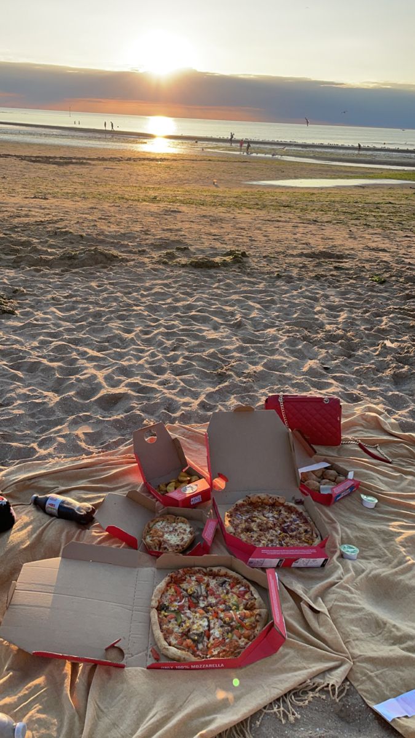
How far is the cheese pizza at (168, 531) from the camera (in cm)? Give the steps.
Edge pixels: (143, 534), (195, 534)
True size ~ 29.7 cm
Apparent size = 195 - 143 = 52 px
Focal length ~ 480 px
Depth = focal length * true size / apparent size = 480 * 29.7 / 52 = 274.2 cm
